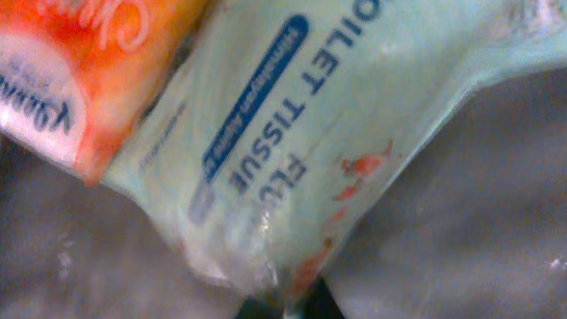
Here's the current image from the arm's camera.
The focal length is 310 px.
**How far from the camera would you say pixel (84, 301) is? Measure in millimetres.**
Roughly 140 mm.

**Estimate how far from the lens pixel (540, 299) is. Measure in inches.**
It's roughly 3.4 in from the lens.

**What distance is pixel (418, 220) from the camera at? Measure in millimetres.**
Roughly 94 mm.

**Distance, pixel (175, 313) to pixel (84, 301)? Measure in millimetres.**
My estimate is 47 mm.

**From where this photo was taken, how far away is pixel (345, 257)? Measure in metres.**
0.103 m.

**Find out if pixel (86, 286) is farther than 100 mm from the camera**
Yep

